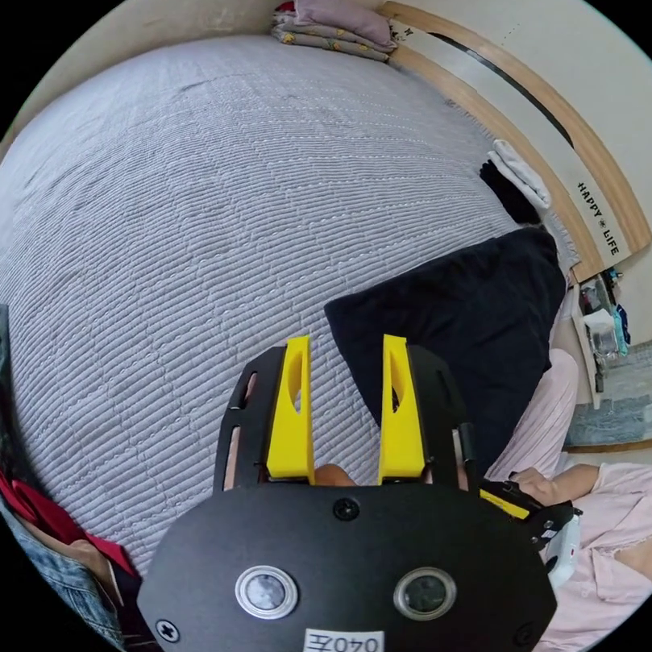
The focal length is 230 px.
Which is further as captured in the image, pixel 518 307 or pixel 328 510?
pixel 518 307

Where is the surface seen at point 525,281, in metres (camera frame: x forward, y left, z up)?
(0.383, -0.452, 0.106)

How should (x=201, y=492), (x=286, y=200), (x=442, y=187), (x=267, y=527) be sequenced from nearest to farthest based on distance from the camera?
(x=267, y=527)
(x=201, y=492)
(x=286, y=200)
(x=442, y=187)

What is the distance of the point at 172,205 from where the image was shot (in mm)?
250

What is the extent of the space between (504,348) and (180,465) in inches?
18.35

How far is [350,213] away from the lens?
13.01 inches

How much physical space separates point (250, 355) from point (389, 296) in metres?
0.160

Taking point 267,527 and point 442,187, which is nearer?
point 267,527

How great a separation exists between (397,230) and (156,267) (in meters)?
0.355

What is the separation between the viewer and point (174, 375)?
19.9cm

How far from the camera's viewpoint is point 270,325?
24.2 cm

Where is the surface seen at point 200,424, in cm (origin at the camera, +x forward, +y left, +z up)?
(19.2, 12.5, -9.4)

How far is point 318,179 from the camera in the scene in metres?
0.333

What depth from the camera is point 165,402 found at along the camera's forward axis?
7.40 inches

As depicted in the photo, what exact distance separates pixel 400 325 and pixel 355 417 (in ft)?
0.379

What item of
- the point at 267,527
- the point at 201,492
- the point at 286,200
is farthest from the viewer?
the point at 286,200

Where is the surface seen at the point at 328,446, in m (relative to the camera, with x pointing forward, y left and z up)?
(0.219, 0.000, -0.127)

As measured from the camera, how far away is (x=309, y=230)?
0.297 metres

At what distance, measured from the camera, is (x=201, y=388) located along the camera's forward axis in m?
0.203

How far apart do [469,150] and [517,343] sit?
889 mm

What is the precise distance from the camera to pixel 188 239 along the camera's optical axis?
0.796 ft

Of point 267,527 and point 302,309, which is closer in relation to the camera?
point 267,527

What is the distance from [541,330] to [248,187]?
2.098 ft
